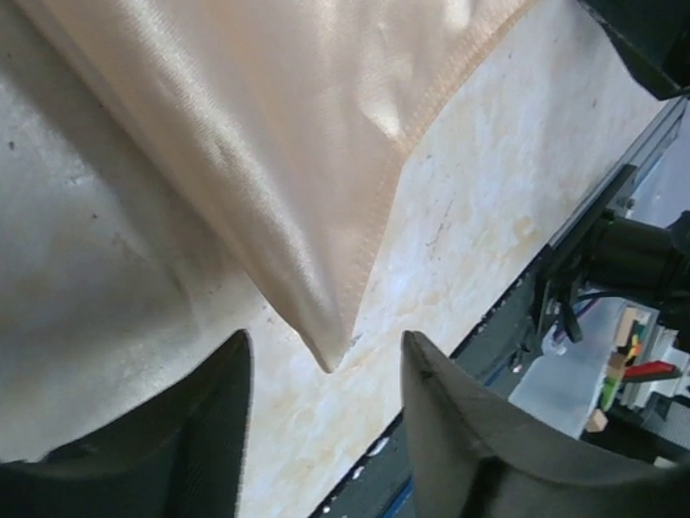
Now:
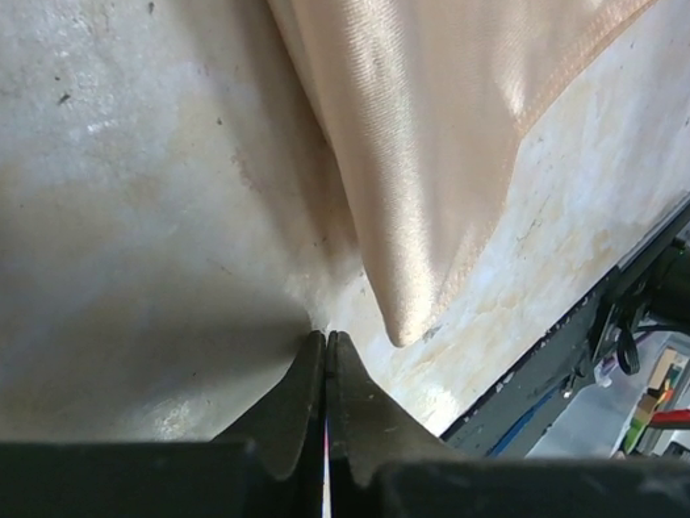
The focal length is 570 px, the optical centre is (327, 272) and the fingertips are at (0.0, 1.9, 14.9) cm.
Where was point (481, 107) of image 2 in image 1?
[349, 141]
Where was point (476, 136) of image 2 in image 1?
[348, 168]
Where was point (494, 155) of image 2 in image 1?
[374, 178]
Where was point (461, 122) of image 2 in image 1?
[330, 168]
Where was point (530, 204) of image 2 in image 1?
[432, 212]
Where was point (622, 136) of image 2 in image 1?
[521, 132]
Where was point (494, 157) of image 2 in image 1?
[375, 179]
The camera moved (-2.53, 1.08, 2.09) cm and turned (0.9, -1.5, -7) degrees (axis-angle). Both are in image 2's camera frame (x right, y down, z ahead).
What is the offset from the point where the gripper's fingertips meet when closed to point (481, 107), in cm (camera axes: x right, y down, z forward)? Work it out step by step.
In image 1: (349, 141)
Lens distortion: small
Without the rotation = (349, 141) rotated by (-0.9, 1.5, 7) degrees = (379, 155)
Parallax in x = 379 − 481 = -102 px
Pixels from centre = 379 − 327 = 52 px
Depth = (focal length × move right − pixels from centre × move ahead) / parallax = (570 × (-2.53) − 52 × 2.09) / (-102) = (-1442.1 − 108.68) / (-102) = -1550.78 / (-102) = 15.2 cm
Right of the camera = (x − centre x) × depth / focal length = (481 − 327) × 15.2 / 570 = 4.1 cm
Down from the camera = (y − centre y) × depth / focal length = (107 − 272) × 15.2 / 570 = -4.4 cm
From the fingertips = (right, down, depth) − fingertips = (4.1, -4.4, 15.2) − (0.0, 1.9, 14.9) = (4.1, -6.3, 0.3) cm
Between the fingers? no
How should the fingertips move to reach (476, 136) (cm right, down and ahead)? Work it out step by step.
In image 1: (348, 168)
Lens distortion: small
Without the rotation = (348, 168) rotated by (-0.9, 1.5, 7) degrees = (375, 181)
Parallax in x = 375 − 476 = -101 px
Pixels from centre = 375 − 327 = 48 px
Depth = (focal length × move right − pixels from centre × move ahead) / parallax = (570 × (-2.53) − 48 × 2.09) / (-101) = (-1442.1 − 100.32) / (-101) = -1542.42 / (-101) = 15.3 cm
Right of the camera = (x − centre x) × depth / focal length = (476 − 327) × 15.3 / 570 = 4.0 cm
Down from the camera = (y − centre y) × depth / focal length = (136 − 272) × 15.3 / 570 = -3.7 cm
From the fingertips = (right, down, depth) − fingertips = (4.0, -3.7, 15.3) − (0.0, 1.9, 14.9) = (4.0, -5.6, 0.4) cm
Between the fingers? no
